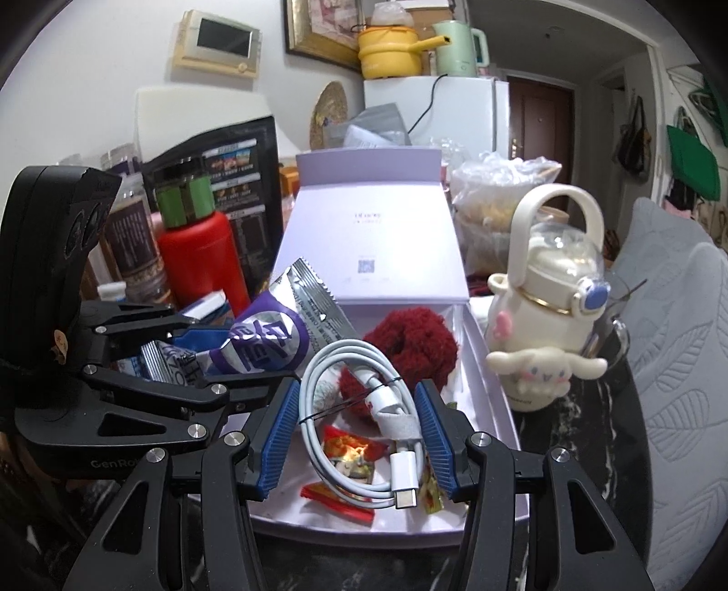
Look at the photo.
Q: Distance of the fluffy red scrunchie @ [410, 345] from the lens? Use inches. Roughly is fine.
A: Around 8 in
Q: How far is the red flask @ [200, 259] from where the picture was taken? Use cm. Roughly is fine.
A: Around 28 cm
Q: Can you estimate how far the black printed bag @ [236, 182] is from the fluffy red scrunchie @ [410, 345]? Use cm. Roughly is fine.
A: Around 33 cm
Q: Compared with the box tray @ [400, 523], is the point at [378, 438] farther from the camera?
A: Yes
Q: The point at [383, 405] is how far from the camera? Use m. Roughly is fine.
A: Around 0.11 m
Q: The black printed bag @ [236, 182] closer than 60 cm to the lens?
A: Yes
